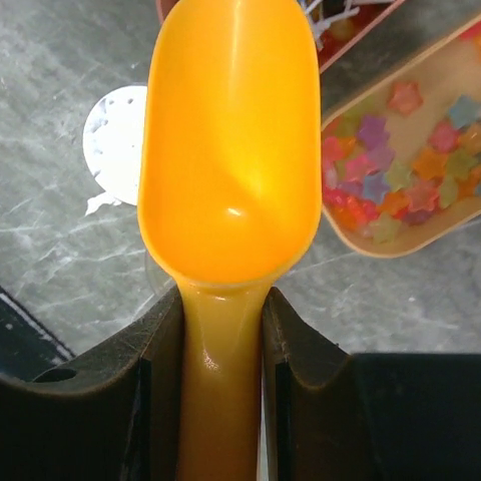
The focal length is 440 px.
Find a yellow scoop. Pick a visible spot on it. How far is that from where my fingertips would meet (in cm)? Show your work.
Where the fingertips would meet: pixel (227, 293), depth ≈ 14.9 cm
Yellow scoop: pixel (228, 185), depth ≈ 14.1 cm
Forward = object depth − fingertip depth = 14.1 − 14.9 = -0.8 cm
Right of the fingertips ≈ 0.1 cm
Down from the fingertips ≈ -3.6 cm
Total distance = √(forward² + right² + down²) = √((-0.8)² + 0.1² + (-3.6)²) = 3.7 cm
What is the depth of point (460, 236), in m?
0.32
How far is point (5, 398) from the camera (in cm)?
3.9
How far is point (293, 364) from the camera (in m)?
0.08
